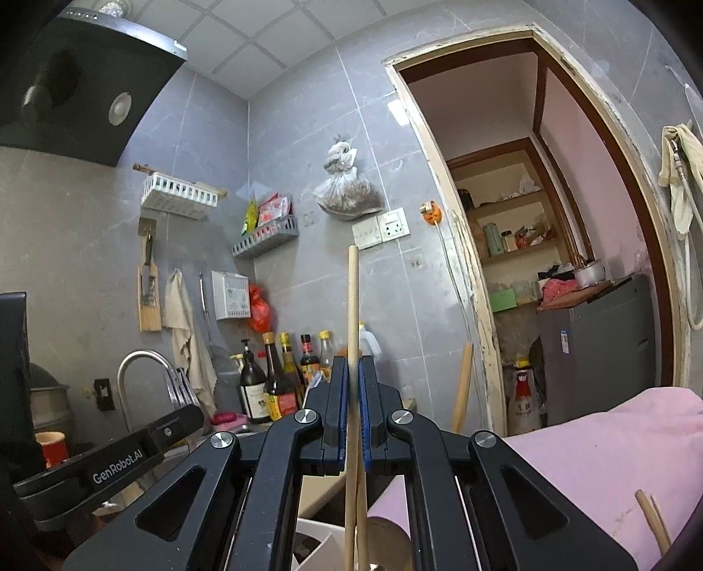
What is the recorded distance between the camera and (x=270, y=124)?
3.514ft

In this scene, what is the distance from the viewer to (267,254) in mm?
1011

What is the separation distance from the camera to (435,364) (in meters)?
0.70

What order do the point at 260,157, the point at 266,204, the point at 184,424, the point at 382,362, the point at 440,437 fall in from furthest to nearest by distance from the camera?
the point at 260,157 > the point at 266,204 > the point at 382,362 > the point at 184,424 > the point at 440,437

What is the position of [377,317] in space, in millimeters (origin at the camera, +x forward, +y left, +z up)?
(782, -84, -70)

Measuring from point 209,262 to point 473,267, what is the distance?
2.754ft

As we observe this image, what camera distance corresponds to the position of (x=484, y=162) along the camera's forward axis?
1747 millimetres

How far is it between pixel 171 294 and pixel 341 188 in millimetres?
596

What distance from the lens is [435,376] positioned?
693 millimetres

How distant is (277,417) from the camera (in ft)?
2.19

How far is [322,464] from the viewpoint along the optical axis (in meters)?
0.07

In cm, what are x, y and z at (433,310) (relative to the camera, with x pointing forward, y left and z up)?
(70.8, -23.0, -4.7)

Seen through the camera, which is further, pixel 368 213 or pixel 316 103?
pixel 316 103

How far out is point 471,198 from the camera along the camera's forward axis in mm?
1852

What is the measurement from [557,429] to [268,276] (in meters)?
0.99

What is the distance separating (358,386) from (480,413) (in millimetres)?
691

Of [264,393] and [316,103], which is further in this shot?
[316,103]
